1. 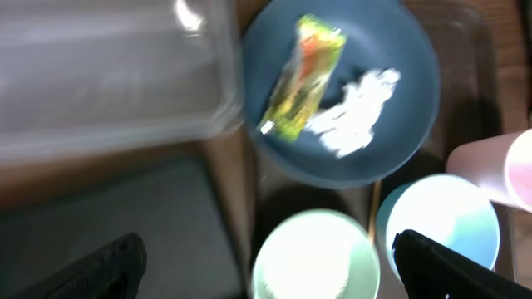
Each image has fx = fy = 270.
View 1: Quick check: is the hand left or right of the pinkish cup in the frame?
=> left
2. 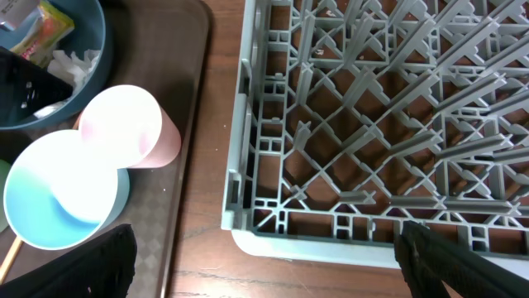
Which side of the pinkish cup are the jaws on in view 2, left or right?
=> right
